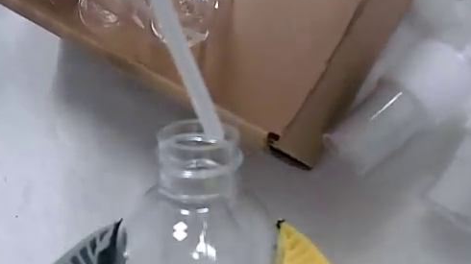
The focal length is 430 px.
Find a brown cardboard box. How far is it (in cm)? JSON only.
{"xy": [319, 8], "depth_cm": 17.4}
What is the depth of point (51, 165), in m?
0.23
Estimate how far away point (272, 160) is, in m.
0.17
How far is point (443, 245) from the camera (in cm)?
13.7
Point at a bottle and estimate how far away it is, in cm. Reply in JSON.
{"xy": [417, 94], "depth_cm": 13.6}
